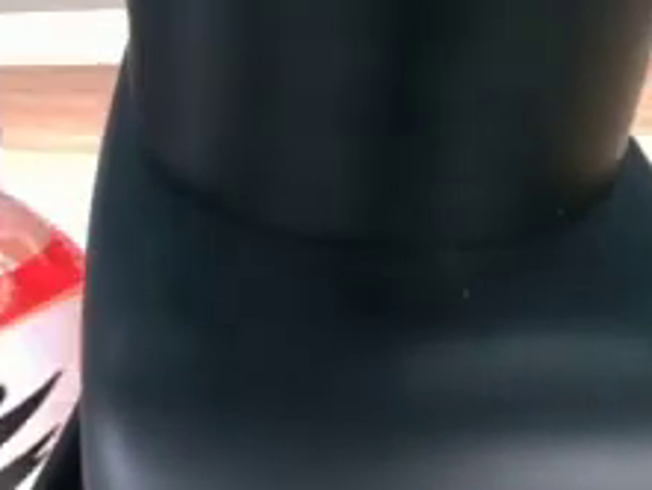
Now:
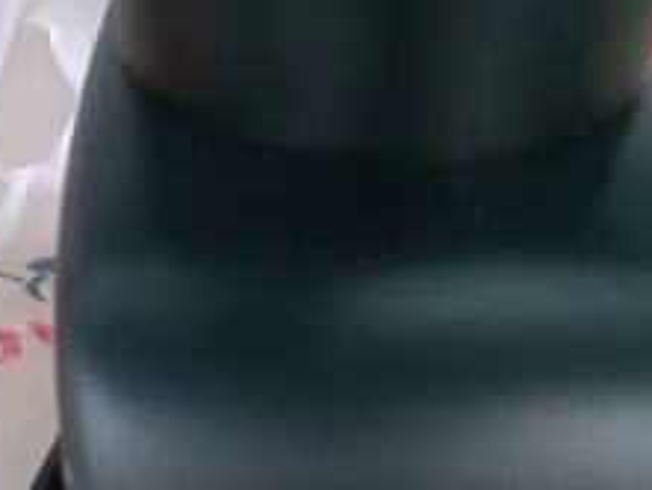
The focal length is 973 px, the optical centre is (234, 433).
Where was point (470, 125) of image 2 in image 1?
on the gripper
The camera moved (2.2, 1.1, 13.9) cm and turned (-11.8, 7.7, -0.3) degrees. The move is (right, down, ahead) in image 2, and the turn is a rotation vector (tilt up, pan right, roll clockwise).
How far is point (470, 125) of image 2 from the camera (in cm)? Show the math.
Same point in image 1: it moves with the camera, so can't triangulate
Estimated depth ≈ 5.2 cm
